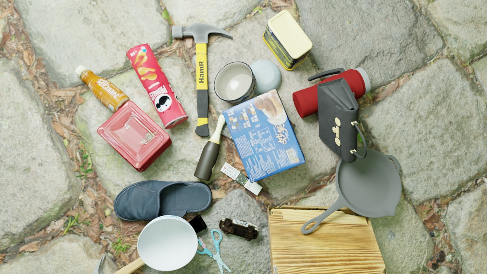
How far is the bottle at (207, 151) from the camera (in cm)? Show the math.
Opposite edges: (223, 115), (200, 179)
Actual size across the view ≈ 18.6 cm
Apparent size = √((223 - 200)² + (179 - 115)²) = 68 px
Focal length ≈ 350 px
Depth = focal length · actual size / apparent size = 350 · 18.6 / 68 = 95.7 cm
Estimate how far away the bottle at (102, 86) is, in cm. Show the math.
Opposite edges: (76, 67), (121, 105)
Actual size across the view ≈ 16.1 cm
Apparent size = √((121 - 76)² + (105 - 67)²) = 59 px
Depth = focal length · actual size / apparent size = 350 · 16.1 / 59 = 95.5 cm
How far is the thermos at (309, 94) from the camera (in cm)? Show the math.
Opposite edges: (294, 105), (368, 78)
Actual size across the view ≈ 22.0 cm
Apparent size = √((368 - 294)² + (105 - 78)²) = 79 px
Depth = focal length · actual size / apparent size = 350 · 22.0 / 79 = 97.5 cm
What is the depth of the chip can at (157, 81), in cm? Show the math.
Opposite edges: (136, 45), (177, 124)
Actual size across the view ≈ 24.5 cm
Apparent size = √((177 - 136)² + (124 - 45)²) = 89 px
Depth = focal length · actual size / apparent size = 350 · 24.5 / 89 = 96.3 cm
